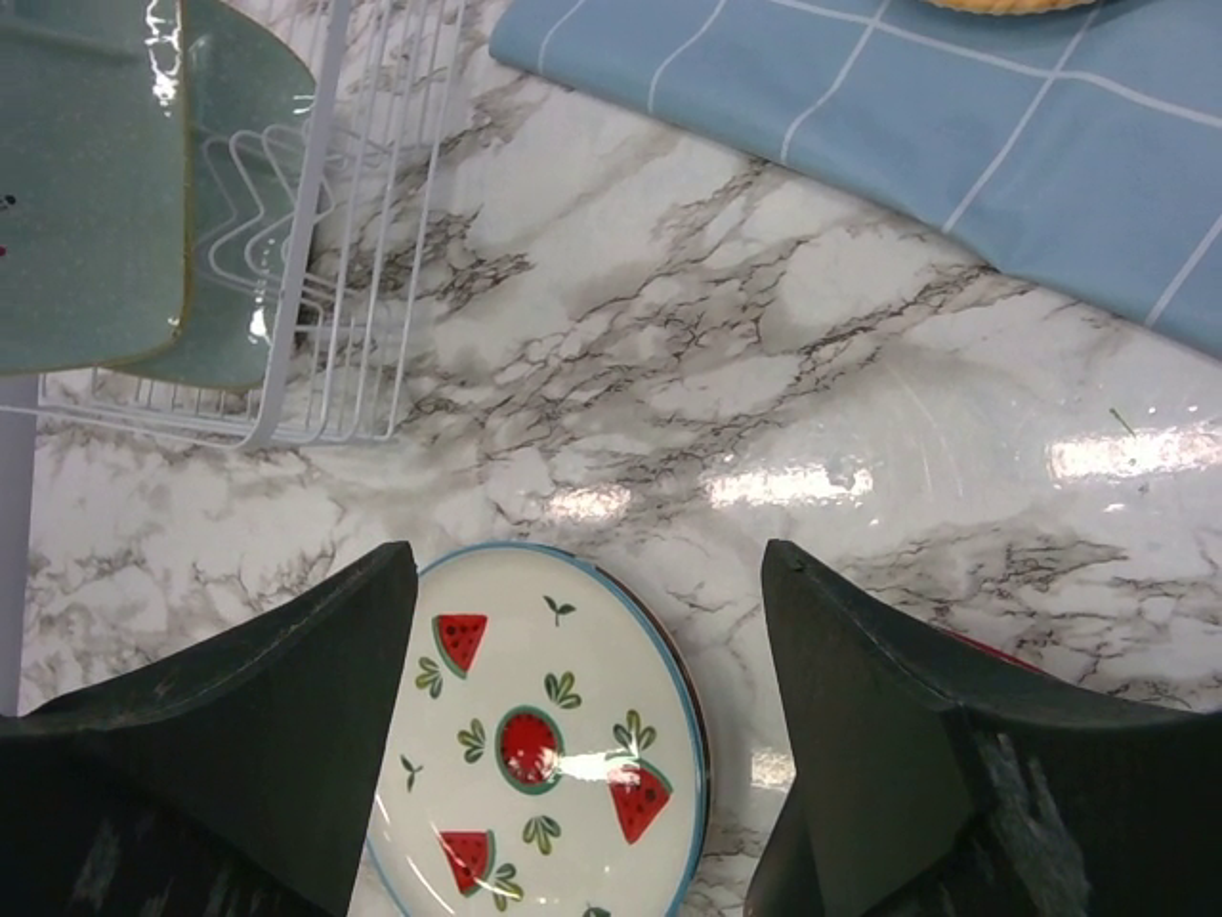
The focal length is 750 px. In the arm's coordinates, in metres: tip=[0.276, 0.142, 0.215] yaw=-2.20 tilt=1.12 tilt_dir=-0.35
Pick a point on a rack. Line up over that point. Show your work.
Rack: pixel (358, 170)
Where the gripper would land: (832, 575)
Error right in the image ≈ -0.282 m
Error up in the image ≈ 0.263 m
Image right, in the arm's axes = (cos(yaw), sin(yaw)) = (cos(-2.20), sin(-2.20)) = (-0.589, -0.808)
Image up, in the arm's axes = (-sin(yaw), cos(yaw)) = (0.808, -0.589)
Move = error right × image right + error up × image up = -0.282 × (-0.589, -0.808) + 0.263 × (0.808, -0.589) = (0.379, 0.073) m
Target = tip + move = (0.276, 0.142) + (0.379, 0.073) = (0.655, 0.215) m
Length of the move = √(0.379² + 0.073²) = 0.386 m
Lined up before the move (within 0.02 m)? 0.386 ≥ 0.02, so no
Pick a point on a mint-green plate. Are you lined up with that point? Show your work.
Mint-green plate: pixel (249, 85)
Where the gripper would land: (832, 575)
Error right in the image ≈ -0.289 m
Error up in the image ≈ 0.282 m
Image right, in the arm's axes = (cos(yaw), sin(yaw)) = (cos(-2.20), sin(-2.20)) = (-0.589, -0.808)
Image up, in the arm's axes = (-sin(yaw), cos(yaw)) = (0.808, -0.589)
Move = error right × image right + error up × image up = -0.289 × (-0.589, -0.808) + 0.282 × (0.808, -0.589) = (0.398, 0.067) m
Target = tip + move = (0.276, 0.142) + (0.398, 0.067) = (0.674, 0.209) m
Length of the move = √(0.398² + 0.067²) = 0.404 m
Lined up (within 0.02 m)? 0.404 ≥ 0.02, so no
